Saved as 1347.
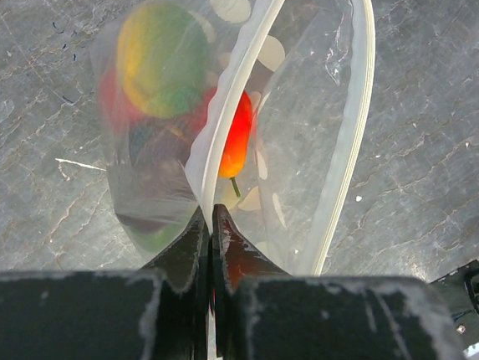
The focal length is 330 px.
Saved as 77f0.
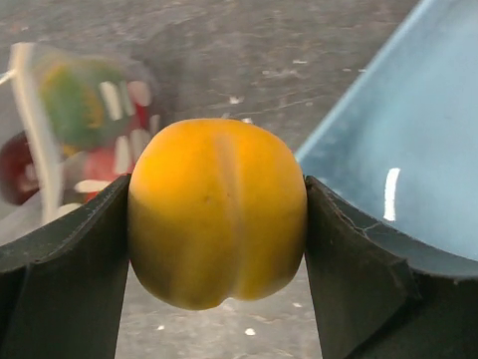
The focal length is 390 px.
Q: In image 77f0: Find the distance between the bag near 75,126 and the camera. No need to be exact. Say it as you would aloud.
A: Twenty-three centimetres
